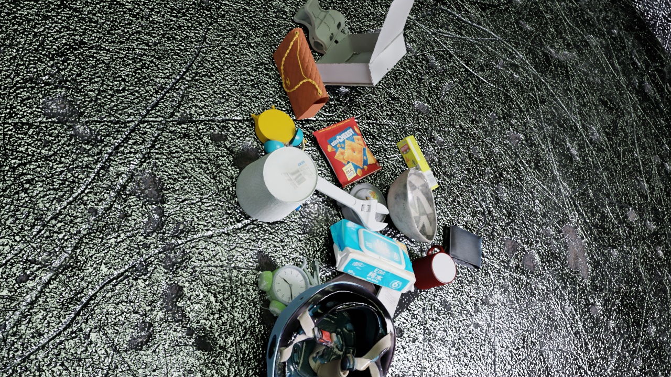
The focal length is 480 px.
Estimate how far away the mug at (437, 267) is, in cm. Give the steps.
Opposite edges: (434, 245), (434, 287)
Real span ≈ 9.8 cm
Span in the image = 287 - 245 = 42 px
Depth = focal length × real span / span in the image = 480 × 9.8 / 42 = 112.0 cm
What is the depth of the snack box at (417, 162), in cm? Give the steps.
Opposite edges: (406, 137), (433, 189)
Real span ≈ 15.0 cm
Span in the image = √((433 - 406)² + (189 - 137)²) = 59 px
Depth = focal length × real span / span in the image = 480 × 15.0 / 59 = 122.0 cm
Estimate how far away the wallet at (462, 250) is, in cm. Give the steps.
Opposite edges: (444, 226), (479, 268)
Real span ≈ 13.8 cm
Span in the image = √((479 - 444)² + (268 - 226)²) = 55 px
Depth = focal length × real span / span in the image = 480 × 13.8 / 55 = 120.4 cm
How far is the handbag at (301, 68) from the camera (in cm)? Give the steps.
Opposite edges: (284, 37), (314, 115)
Real span ≈ 18.9 cm
Span in the image = √((314 - 284)² + (115 - 37)²) = 84 px
Depth = focal length × real span / span in the image = 480 × 18.9 / 84 = 108.0 cm
